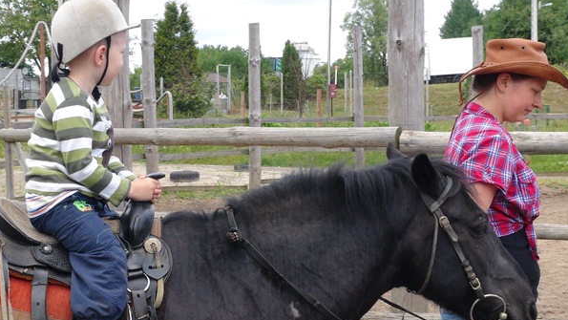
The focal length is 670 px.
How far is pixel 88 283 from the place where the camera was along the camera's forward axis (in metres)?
2.09

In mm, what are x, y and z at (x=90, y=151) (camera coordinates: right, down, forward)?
(-639, -28, 2200)

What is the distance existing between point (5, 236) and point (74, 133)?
1.36 ft

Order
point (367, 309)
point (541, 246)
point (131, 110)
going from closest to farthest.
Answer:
point (367, 309) < point (131, 110) < point (541, 246)

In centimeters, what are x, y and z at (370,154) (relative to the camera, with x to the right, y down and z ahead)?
(183, -12, 1403)

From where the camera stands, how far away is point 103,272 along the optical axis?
2.11m

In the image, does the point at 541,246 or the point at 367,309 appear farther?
the point at 541,246

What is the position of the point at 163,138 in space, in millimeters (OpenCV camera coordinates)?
(-902, -165, 4999)

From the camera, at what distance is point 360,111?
13.8 m

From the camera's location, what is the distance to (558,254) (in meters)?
7.56

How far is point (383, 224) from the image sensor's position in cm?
243

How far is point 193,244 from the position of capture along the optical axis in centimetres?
238

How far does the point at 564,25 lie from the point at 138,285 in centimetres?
4500

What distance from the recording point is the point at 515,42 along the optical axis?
8.88ft

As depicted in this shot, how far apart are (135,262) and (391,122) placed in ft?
8.28

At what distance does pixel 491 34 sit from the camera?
36.9 m

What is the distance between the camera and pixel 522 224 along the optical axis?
266 cm

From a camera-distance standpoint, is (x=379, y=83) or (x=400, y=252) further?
(x=379, y=83)

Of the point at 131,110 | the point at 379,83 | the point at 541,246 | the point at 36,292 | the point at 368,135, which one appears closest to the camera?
the point at 36,292

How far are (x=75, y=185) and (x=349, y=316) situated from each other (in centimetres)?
110

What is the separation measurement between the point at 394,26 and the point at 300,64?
25352mm

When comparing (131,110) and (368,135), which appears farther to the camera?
(131,110)

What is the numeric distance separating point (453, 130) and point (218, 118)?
498 inches
